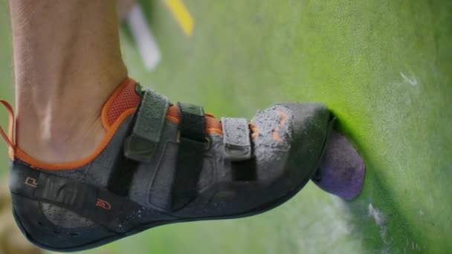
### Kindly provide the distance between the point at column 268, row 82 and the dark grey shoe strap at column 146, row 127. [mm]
About 191 millimetres.

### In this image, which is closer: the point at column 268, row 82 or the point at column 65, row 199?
The point at column 65, row 199 is closer.

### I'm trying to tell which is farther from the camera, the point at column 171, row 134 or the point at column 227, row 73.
The farther one is the point at column 227, row 73.

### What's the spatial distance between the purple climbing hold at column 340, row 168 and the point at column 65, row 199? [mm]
It's about 207 millimetres.

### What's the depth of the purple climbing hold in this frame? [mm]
583 millimetres, roughly.

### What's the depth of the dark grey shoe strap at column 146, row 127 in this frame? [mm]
It's roughly 552 millimetres from the lens.

